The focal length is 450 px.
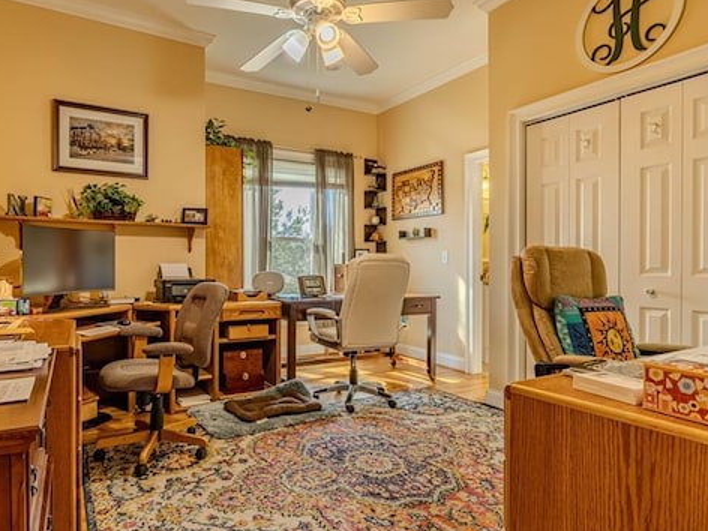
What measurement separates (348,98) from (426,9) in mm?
2770

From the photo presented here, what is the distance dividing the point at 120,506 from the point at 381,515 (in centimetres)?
110

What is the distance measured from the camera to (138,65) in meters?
3.36

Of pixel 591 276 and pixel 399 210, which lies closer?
pixel 591 276

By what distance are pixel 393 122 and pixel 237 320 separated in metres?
3.07

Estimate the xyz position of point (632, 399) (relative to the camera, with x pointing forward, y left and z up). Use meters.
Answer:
(0.94, -0.53, -0.26)

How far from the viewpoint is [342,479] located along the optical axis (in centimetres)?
216

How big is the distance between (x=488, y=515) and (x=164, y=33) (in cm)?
381

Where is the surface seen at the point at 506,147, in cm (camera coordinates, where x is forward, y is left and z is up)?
(328, -103, 81)

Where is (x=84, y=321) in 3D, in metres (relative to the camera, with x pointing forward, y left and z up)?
(2.80, 1.77, -0.37)

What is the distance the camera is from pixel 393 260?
127 inches

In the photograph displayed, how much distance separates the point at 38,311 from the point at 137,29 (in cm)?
224

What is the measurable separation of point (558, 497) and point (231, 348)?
288 cm

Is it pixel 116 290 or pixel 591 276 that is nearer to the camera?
pixel 591 276

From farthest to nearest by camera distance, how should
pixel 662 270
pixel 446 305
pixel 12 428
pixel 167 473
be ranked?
1. pixel 446 305
2. pixel 662 270
3. pixel 167 473
4. pixel 12 428

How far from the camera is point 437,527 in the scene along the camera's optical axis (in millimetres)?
1818

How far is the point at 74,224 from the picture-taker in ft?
10.00

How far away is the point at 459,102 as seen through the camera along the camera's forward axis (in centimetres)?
445

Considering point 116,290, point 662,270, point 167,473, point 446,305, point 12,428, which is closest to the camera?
point 12,428

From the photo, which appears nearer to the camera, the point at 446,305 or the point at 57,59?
the point at 57,59

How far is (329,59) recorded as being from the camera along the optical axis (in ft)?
9.11

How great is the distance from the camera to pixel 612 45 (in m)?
2.68

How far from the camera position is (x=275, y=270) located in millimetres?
4755
